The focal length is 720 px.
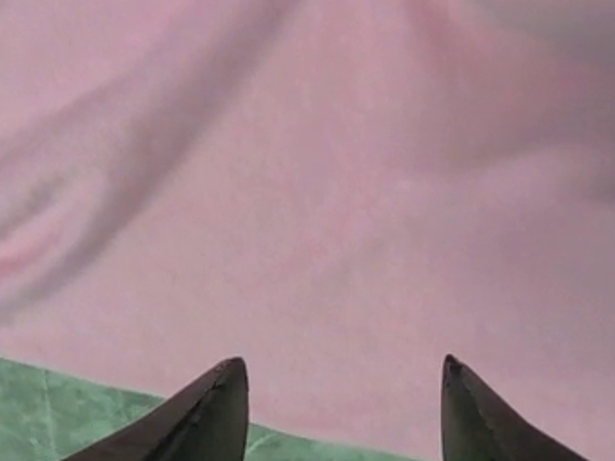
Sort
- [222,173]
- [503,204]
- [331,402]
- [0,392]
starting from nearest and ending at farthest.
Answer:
[503,204] → [222,173] → [331,402] → [0,392]

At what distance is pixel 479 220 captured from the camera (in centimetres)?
19.5

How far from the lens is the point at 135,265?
9.75 inches

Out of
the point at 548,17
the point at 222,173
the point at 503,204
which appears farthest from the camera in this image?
the point at 222,173

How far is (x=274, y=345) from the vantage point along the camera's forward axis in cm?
24.1

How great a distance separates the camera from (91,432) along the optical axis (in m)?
0.298

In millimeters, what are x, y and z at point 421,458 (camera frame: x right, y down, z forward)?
(40, 79, 240)

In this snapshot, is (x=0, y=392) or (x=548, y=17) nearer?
(x=548, y=17)

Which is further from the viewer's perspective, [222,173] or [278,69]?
[222,173]

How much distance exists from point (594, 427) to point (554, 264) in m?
0.058

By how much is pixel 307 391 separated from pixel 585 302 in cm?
10.0

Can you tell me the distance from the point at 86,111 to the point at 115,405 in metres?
0.120

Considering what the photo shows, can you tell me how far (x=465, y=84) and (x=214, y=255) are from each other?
0.098 metres

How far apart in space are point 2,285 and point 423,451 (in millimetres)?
167

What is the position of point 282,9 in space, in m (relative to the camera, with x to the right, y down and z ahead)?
(-0.006, -0.057, 0.191)

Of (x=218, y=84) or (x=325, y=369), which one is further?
(x=325, y=369)

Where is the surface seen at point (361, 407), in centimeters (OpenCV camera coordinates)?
(1.9, 6.0, 23.9)

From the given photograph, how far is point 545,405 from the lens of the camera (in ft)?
0.699

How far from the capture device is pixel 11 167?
24.8 cm

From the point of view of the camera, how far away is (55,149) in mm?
238

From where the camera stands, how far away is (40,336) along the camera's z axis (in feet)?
0.923

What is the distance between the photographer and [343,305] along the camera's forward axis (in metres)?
0.224
